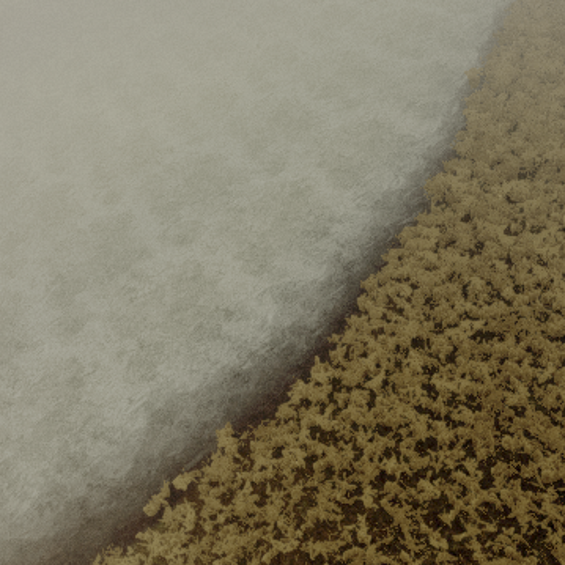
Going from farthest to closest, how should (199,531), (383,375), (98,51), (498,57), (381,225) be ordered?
(98,51) > (498,57) > (381,225) > (383,375) > (199,531)

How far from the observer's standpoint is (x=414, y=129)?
20.5 m

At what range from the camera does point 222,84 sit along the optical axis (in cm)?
2758

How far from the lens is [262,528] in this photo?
10626mm

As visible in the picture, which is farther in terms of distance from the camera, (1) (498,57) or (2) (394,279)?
(1) (498,57)

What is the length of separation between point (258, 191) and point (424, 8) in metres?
17.1

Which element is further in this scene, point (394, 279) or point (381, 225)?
point (381, 225)

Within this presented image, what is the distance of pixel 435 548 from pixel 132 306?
11.1m

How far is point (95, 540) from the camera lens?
444 inches

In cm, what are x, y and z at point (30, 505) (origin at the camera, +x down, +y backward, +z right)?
(561, -1217, -636)

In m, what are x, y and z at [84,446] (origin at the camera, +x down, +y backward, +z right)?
(4.39, -13.16, -5.37)

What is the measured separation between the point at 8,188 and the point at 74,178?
146 inches

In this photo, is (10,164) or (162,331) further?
(10,164)

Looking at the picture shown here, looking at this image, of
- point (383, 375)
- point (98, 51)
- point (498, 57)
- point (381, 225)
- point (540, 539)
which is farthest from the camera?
point (98, 51)

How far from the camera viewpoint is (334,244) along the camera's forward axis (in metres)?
16.7

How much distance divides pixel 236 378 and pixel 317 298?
11.3 ft

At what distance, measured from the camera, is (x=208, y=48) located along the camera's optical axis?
105 feet

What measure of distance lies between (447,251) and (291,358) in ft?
18.2

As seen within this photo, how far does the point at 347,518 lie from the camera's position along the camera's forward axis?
1080 cm

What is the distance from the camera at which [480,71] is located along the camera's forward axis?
2226 cm

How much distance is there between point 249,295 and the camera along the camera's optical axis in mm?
15979
